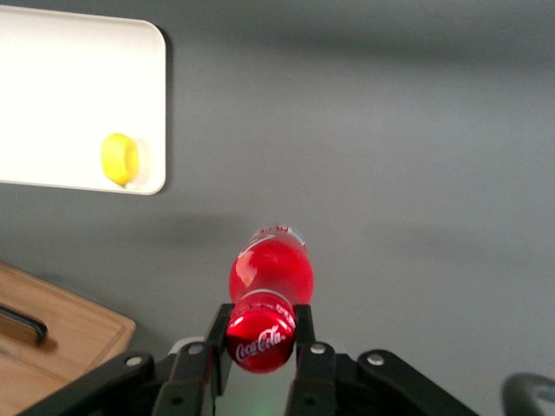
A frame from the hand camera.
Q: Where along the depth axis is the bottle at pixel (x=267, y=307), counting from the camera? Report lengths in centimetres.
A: 12.5 centimetres
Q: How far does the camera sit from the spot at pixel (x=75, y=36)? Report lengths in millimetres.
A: 497 millimetres
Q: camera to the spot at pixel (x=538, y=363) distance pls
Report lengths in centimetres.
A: 66.4 centimetres
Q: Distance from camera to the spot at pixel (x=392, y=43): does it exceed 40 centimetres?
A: Yep
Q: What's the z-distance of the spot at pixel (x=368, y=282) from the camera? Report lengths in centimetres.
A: 61.1 centimetres
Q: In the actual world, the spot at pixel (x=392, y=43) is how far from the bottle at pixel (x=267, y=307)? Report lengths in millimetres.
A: 510 millimetres
